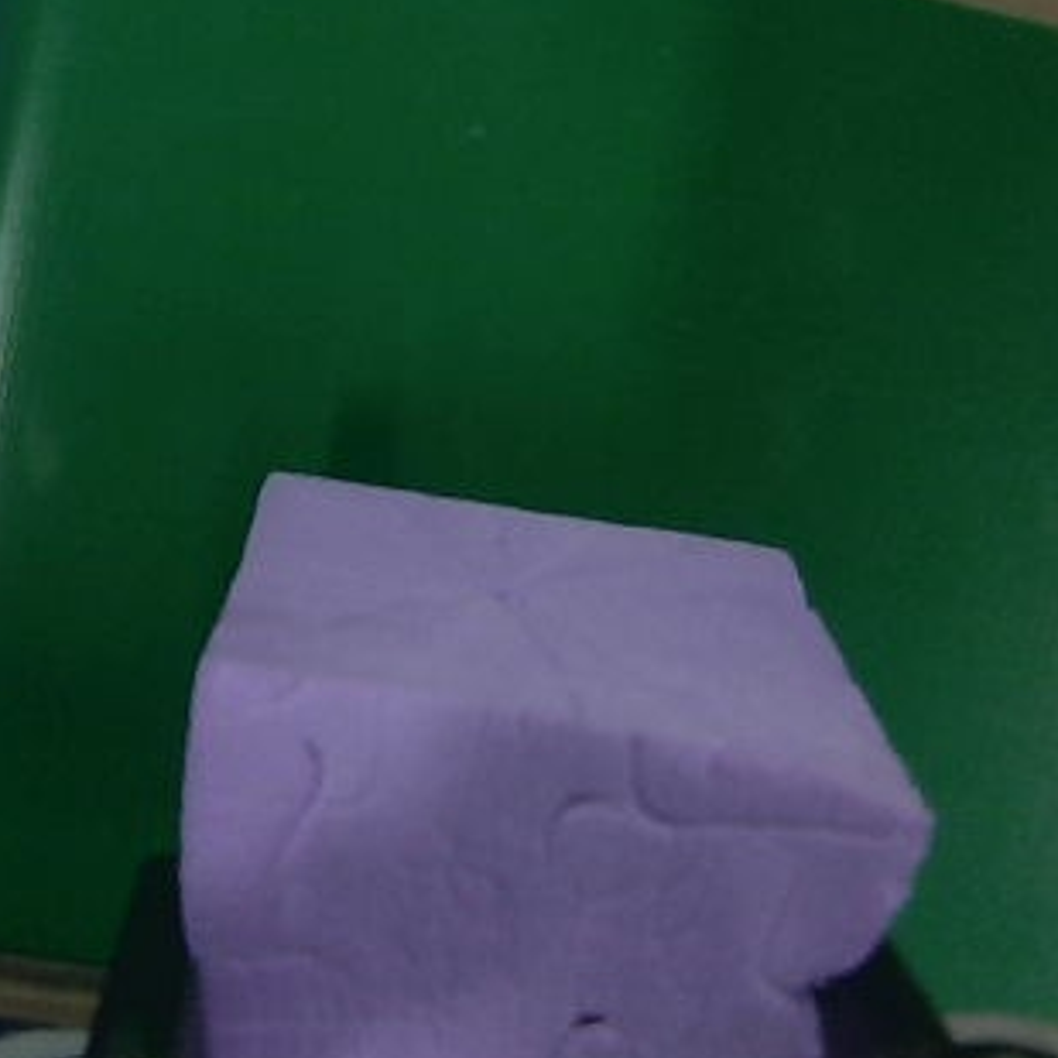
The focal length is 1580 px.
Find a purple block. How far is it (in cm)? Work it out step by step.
Position in the image: (549, 806)
Opposite edges: (186, 833), (926, 833)
Size in the image = 926 - 186 = 740 px
True size ~ 6.2 cm
Distance = focal length * true size / size in the image = 1580 * 6.2 / 740 = 13.2 cm
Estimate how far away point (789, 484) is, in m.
0.215
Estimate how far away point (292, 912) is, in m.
0.138
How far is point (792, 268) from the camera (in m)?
0.212
